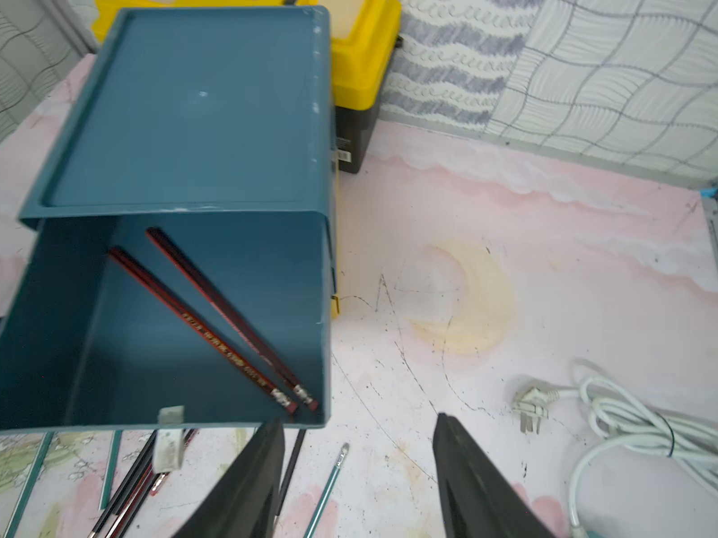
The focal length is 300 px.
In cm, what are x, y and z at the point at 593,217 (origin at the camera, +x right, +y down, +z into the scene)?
(35.2, -7.2, 45.5)

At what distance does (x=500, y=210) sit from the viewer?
1.500 feet

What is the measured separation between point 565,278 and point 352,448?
13.63 inches

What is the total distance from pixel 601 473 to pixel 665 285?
0.256 meters

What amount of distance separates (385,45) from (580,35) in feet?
0.841

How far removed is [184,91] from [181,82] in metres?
0.011

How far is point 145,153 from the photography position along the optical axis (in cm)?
19.9

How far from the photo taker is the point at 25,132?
50.0 cm

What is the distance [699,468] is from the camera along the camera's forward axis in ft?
1.045

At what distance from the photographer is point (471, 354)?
37.5cm

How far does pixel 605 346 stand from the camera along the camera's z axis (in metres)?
0.381

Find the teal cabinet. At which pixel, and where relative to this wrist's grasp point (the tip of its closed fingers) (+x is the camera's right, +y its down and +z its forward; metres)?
(191,107), offset (-0.122, -0.159, 0.121)

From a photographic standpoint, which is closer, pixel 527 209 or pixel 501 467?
pixel 501 467

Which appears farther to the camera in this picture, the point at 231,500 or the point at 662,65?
the point at 662,65

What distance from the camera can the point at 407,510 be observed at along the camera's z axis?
0.314 meters

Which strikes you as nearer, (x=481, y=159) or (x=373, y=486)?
(x=373, y=486)

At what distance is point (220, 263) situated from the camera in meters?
0.243

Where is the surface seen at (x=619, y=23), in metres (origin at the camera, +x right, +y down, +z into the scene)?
(0.318, -0.278, 0.364)
